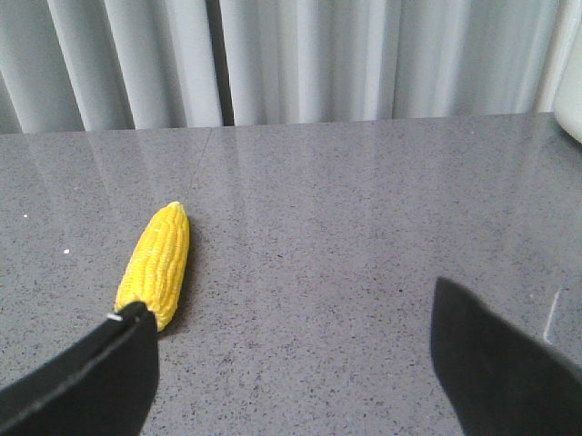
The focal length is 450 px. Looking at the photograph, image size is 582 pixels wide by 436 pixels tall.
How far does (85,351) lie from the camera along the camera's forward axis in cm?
8.7

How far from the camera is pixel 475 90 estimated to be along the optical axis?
771 millimetres

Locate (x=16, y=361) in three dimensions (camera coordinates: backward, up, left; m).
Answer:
(-0.363, -0.124, 0.218)

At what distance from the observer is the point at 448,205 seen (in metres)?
0.534

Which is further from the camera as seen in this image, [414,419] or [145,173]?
[145,173]

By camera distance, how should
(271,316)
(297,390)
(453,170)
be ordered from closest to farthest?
(297,390), (271,316), (453,170)

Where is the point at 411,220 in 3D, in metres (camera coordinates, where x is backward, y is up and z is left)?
(-0.512, -0.015, -0.141)

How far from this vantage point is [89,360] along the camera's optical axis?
0.084 metres

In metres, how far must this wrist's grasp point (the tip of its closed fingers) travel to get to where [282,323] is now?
0.279

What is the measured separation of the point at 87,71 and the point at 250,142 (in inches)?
11.35

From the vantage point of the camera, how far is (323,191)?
0.575 m

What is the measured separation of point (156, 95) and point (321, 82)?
0.280m

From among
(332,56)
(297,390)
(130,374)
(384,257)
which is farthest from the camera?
(332,56)

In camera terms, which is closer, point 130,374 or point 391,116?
point 130,374

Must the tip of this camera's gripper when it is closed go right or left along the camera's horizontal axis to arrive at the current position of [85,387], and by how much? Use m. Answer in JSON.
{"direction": "left", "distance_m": 0.039}

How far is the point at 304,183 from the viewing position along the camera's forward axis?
0.593m

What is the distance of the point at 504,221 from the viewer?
502 millimetres

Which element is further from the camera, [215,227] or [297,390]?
[215,227]

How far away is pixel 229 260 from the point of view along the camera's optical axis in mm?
465

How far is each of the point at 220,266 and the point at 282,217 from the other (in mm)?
107

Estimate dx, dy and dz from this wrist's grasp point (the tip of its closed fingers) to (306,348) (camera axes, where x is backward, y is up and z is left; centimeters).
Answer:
(-24.8, -8.3, -1.2)

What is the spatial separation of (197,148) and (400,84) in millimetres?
357

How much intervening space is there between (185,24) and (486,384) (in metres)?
0.704

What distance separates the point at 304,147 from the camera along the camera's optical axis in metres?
0.689

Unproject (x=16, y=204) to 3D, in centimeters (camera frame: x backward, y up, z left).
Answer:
(-57.4, 0.3, 34.5)

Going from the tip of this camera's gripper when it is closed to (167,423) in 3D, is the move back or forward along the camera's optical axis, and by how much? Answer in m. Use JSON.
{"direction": "forward", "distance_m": 0.198}

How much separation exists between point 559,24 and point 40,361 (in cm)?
81.1
